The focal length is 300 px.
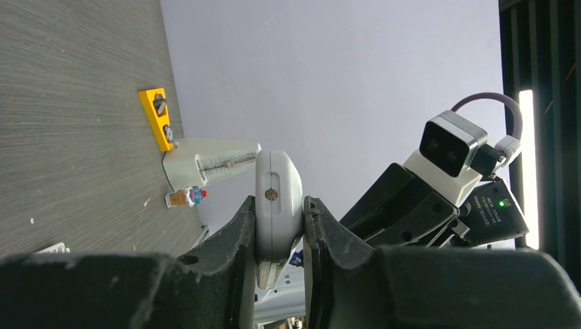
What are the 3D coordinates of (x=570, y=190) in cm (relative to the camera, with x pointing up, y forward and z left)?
(-17.5, 204.8, -195.8)

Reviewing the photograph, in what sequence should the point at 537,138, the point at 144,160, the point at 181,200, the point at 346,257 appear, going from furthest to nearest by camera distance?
the point at 537,138 → the point at 181,200 → the point at 144,160 → the point at 346,257

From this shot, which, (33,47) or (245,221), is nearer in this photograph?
(245,221)

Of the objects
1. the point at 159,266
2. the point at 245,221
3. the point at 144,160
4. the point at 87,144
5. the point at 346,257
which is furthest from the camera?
the point at 144,160

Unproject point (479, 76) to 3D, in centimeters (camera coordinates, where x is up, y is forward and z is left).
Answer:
(26.0, 85.9, -55.5)

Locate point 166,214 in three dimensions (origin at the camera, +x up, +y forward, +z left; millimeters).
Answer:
(-99, 584, 247)

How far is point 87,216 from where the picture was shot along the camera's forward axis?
1.154 ft

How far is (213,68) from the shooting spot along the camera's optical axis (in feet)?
2.65

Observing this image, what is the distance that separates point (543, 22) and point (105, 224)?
2952 mm

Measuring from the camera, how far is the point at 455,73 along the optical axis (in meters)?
0.85

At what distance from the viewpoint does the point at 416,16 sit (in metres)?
0.83

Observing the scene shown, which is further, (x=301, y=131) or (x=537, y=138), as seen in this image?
(x=537, y=138)

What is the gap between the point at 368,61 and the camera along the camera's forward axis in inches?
32.79

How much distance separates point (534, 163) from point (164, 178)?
2.63 meters

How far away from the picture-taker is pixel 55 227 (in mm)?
301

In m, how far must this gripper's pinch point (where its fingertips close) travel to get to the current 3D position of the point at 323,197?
0.73

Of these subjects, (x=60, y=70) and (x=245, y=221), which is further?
(x=60, y=70)

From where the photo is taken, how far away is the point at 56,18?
0.35 m

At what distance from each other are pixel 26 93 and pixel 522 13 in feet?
10.03

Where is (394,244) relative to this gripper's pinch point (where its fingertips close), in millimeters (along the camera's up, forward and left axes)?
(-42, 76, -83)

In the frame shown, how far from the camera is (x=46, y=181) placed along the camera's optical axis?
0.30 meters

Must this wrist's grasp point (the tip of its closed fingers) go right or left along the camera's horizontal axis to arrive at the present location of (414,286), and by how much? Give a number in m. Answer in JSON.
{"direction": "right", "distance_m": 0.017}

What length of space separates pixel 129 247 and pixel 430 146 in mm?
424

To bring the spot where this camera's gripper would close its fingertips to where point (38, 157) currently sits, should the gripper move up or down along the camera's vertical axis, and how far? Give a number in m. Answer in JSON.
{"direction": "up", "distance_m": 0.026}

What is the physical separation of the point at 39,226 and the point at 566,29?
9.455 ft

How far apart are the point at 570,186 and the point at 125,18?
9.019 ft

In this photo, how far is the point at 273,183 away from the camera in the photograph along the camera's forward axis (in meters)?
0.12
